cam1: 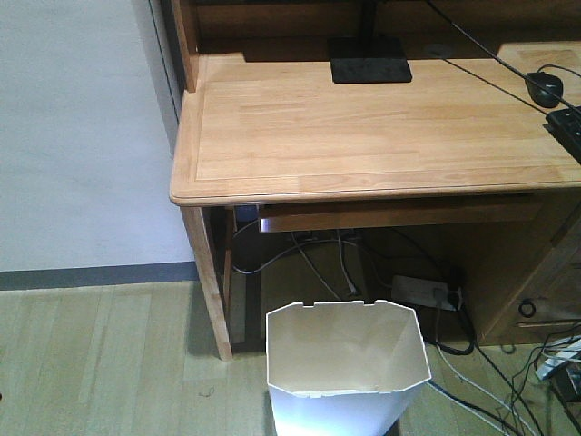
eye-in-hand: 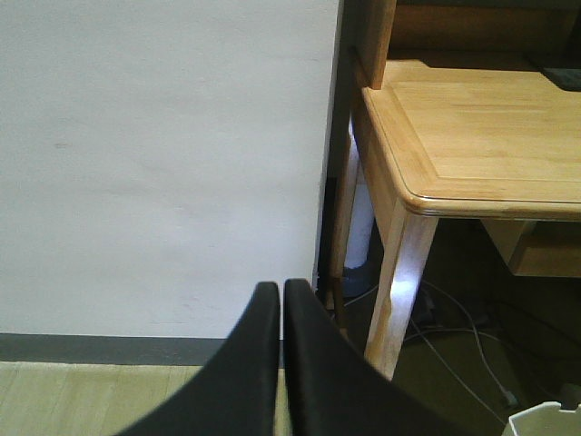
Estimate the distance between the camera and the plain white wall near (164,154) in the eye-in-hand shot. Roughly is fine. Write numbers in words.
thirty-one inches
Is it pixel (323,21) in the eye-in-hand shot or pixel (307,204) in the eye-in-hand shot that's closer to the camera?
pixel (323,21) in the eye-in-hand shot
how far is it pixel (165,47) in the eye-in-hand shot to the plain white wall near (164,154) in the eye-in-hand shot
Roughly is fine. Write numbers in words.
seven inches
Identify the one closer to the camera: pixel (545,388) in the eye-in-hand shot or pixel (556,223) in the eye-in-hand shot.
pixel (556,223) in the eye-in-hand shot
